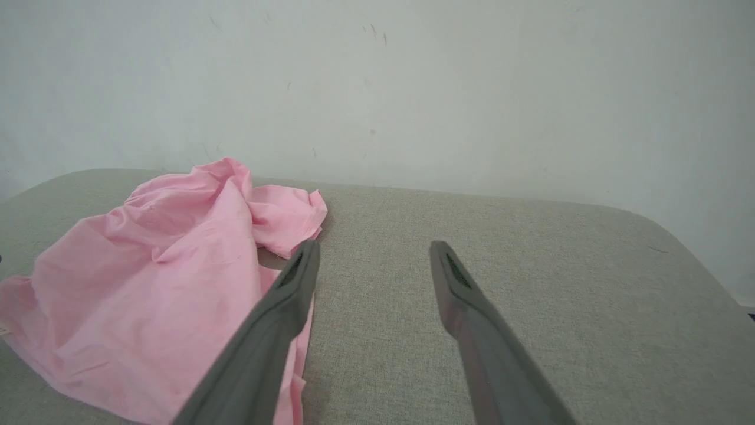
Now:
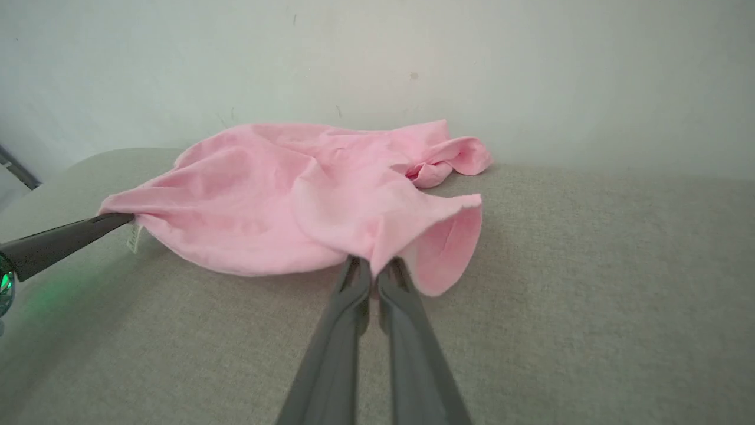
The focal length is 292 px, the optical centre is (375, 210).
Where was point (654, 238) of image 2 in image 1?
[510, 225]
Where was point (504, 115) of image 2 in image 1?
[430, 161]
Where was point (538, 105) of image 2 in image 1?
[451, 156]
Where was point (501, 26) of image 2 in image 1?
[427, 106]
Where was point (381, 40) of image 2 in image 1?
[350, 106]
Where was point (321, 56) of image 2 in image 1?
[304, 111]
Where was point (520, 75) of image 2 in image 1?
[440, 136]
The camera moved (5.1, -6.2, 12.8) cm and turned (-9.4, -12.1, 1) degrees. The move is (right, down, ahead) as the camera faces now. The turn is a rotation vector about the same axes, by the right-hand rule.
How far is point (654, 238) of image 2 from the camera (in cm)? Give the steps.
Same point in image 1: (510, 225)
Lens distortion: too large to triangulate
Depth ≈ 19.7 cm
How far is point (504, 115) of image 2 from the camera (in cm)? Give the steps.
Same point in image 1: (430, 161)
Lens distortion: small
With the camera's turn undone = (430, 161) rotated by (9.4, 12.1, -1) degrees = (500, 103)
Parallax in y = 103 − 115 = -12 px
Pixels from centre = 103 − 210 = -107 px
Depth = (focal length × move down − pixels from centre × move ahead) ÷ parallax = (292 × (-6.2) − (-107) × 12.8) ÷ (-12) = (-1810.4 − (-1369.6)) ÷ (-12) = -440.8 ÷ (-12) = 36.7 cm
